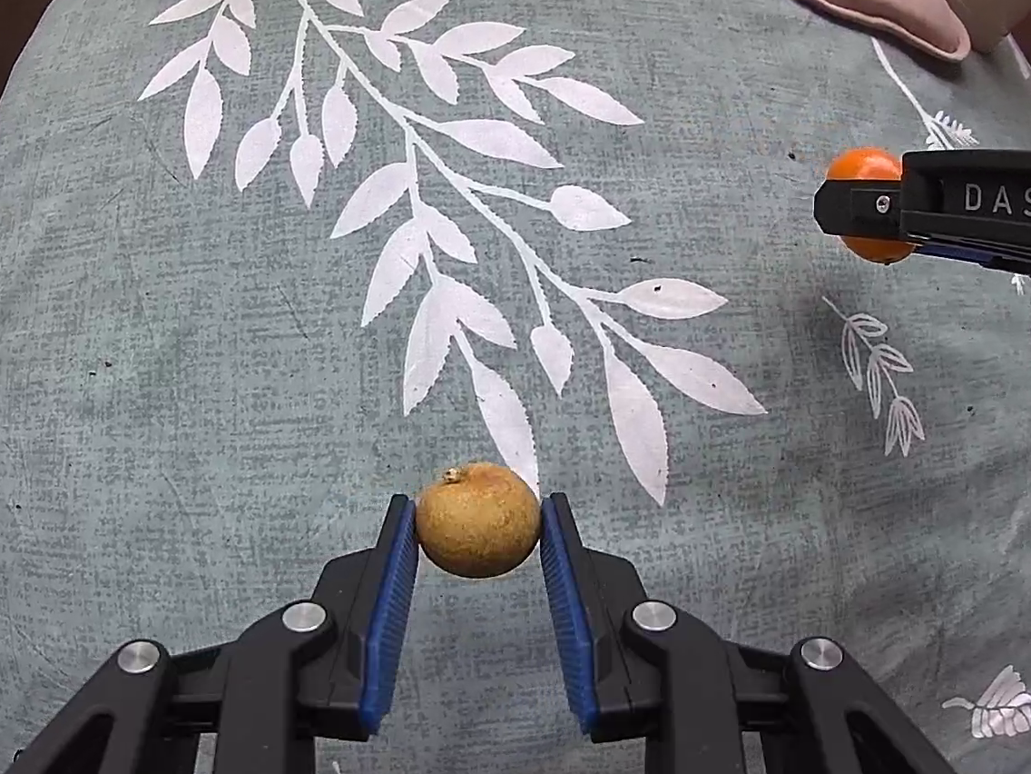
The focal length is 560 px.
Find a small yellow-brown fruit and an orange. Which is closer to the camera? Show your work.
Small yellow-brown fruit: at (481, 512), depth ≈ 11.0 cm
Orange: at (859, 163), depth ≈ 14.6 cm
Comparison: 11.0 < 14.6
Closer to the camera: small yellow-brown fruit
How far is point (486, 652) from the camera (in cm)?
15.7
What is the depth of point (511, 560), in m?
0.111
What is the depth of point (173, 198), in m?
0.180
